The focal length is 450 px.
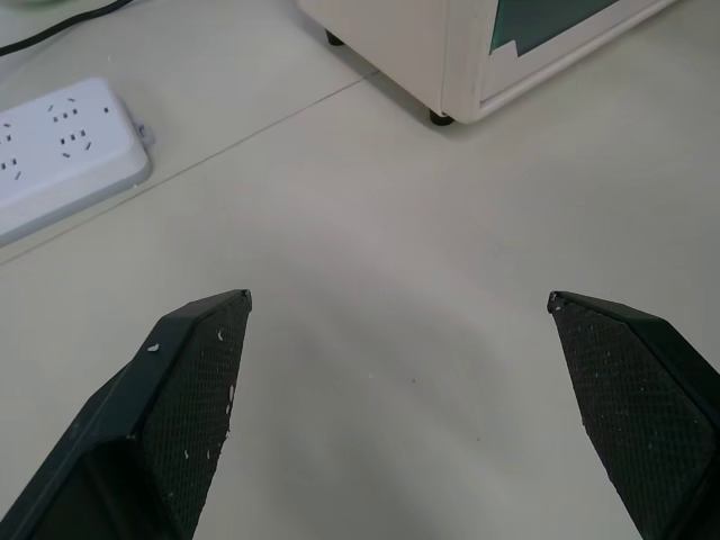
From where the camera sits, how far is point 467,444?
17.3 cm

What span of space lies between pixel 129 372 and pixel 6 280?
0.832 feet

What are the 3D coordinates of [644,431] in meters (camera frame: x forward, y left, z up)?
(0.069, -0.045, -0.025)

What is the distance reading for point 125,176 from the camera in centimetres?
27.2

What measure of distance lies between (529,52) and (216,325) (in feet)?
0.80

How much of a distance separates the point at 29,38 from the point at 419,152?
0.34 m

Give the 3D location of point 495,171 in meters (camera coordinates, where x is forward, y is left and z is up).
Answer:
(0.263, -0.080, 0.060)

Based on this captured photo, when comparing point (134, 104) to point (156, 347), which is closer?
point (156, 347)

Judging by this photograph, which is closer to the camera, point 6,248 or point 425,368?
point 425,368

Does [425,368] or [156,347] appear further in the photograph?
[425,368]

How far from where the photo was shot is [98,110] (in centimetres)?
27.7

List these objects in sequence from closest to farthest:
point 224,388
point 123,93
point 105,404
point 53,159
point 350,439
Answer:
1. point 105,404
2. point 224,388
3. point 350,439
4. point 53,159
5. point 123,93

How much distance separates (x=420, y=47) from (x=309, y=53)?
12.7 cm

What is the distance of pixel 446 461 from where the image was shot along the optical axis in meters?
0.17

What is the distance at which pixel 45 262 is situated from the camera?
257 millimetres

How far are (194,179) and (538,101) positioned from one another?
228mm

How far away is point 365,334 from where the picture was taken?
0.21 m

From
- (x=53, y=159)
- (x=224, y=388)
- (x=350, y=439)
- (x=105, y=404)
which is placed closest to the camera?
(x=105, y=404)

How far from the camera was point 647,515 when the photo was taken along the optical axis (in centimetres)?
6.8

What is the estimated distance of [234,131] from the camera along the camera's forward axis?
11.76 inches

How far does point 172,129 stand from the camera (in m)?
0.30

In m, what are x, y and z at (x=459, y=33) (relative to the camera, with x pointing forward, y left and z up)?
(0.213, -0.048, 0.116)
